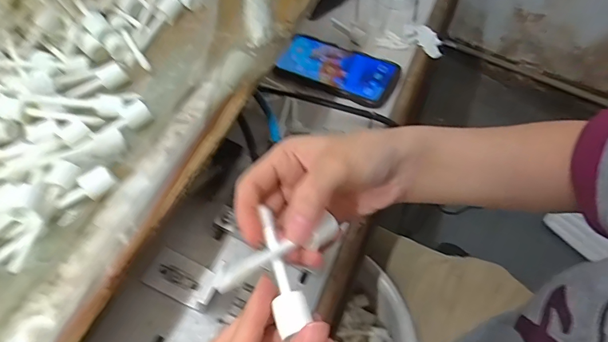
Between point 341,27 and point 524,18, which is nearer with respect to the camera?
point 341,27

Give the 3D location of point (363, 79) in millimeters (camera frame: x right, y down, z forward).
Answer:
(79, -122, 557)

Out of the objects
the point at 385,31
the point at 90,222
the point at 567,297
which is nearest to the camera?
the point at 567,297

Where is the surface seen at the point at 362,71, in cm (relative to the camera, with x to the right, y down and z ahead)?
(8.0, -13.6, 56.6)

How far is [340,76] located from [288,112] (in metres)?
0.093

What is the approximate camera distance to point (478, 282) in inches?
21.39

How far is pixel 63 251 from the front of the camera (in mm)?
278

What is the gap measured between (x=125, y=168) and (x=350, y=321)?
41.3 cm

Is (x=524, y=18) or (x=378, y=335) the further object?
(x=524, y=18)

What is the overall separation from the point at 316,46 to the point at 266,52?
0.240 m

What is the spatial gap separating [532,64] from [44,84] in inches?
59.33

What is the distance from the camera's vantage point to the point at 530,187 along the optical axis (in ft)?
1.033

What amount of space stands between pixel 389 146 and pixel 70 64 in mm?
298

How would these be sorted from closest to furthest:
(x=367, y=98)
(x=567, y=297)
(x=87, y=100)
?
(x=567, y=297) → (x=87, y=100) → (x=367, y=98)

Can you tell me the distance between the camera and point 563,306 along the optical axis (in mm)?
258

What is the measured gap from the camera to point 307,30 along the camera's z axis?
662 mm

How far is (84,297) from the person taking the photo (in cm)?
26.0

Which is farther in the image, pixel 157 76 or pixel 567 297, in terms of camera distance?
pixel 157 76

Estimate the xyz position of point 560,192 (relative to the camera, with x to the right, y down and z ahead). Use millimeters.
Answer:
(202, 17, 327)

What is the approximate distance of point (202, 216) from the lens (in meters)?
0.404

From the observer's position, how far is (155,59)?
0.394 m

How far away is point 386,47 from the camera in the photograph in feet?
1.985

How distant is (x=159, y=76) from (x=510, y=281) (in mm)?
501
